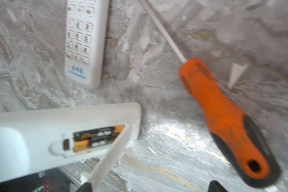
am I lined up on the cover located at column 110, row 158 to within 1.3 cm no
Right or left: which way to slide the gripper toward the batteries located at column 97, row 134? left
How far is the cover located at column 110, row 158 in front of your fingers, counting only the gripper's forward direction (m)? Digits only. 0.023
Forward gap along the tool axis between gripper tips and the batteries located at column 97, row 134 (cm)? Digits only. 4.1
